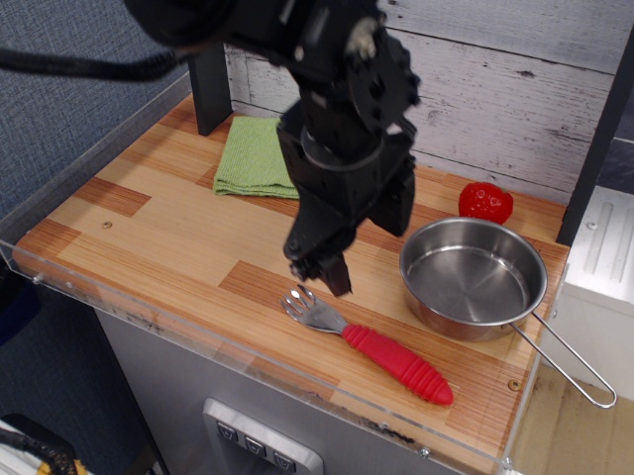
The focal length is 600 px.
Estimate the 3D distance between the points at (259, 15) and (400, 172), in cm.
17.3
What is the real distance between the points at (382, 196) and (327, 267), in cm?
5.9
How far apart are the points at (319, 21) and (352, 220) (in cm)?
14.9
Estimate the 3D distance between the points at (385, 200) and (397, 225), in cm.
2.0
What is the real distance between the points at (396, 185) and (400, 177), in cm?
0.5
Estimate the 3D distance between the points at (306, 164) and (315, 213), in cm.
2.8
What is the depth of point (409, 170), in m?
0.348
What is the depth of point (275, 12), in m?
0.197
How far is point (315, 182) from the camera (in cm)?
31.8
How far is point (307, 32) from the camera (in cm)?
20.5
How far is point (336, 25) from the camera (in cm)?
21.3
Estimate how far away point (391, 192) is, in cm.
35.4
